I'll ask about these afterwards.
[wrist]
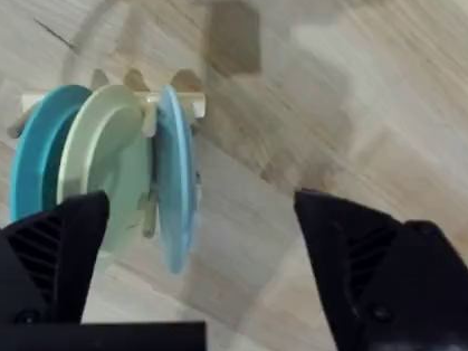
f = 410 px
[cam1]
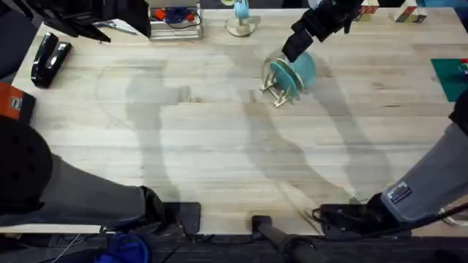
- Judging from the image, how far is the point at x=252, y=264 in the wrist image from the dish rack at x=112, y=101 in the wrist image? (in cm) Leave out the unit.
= 20.4
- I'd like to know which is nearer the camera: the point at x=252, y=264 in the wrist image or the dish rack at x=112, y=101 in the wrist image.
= dish rack at x=112, y=101 in the wrist image
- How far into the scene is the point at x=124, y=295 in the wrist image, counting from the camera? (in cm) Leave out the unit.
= 36.0
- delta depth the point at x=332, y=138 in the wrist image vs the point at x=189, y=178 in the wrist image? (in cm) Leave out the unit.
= 11.7
